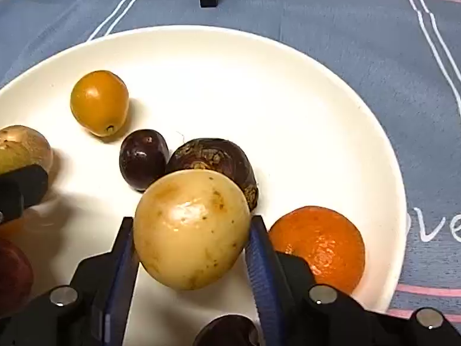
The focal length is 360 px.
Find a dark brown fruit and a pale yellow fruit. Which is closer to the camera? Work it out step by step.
Dark brown fruit: at (224, 156), depth: about 17.0 cm
Pale yellow fruit: at (191, 217), depth: about 9.6 cm
Comparison: 9.6 < 17.0
Answer: pale yellow fruit
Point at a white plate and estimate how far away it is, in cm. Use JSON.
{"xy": [316, 145], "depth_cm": 19.2}
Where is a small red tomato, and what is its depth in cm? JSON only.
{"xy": [10, 270], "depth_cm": 13.7}
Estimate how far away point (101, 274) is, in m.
0.084
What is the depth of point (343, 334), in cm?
6.2
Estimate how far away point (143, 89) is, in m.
0.245
